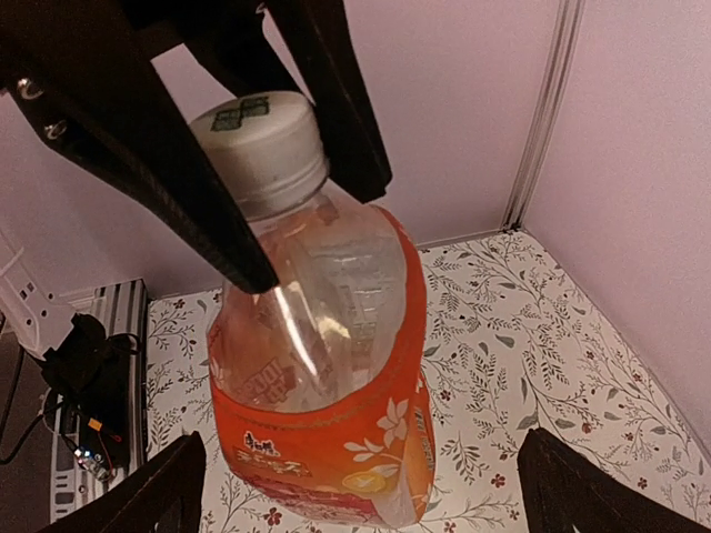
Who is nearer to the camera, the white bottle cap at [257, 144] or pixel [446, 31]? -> The white bottle cap at [257, 144].
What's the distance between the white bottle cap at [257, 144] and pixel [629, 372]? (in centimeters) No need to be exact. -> 62 centimeters.
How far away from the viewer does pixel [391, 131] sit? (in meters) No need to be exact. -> 0.55 meters.
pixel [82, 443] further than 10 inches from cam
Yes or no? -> Yes.
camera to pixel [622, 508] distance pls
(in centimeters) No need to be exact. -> 5 centimeters.
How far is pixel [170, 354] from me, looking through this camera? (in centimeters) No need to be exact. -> 46 centimeters.
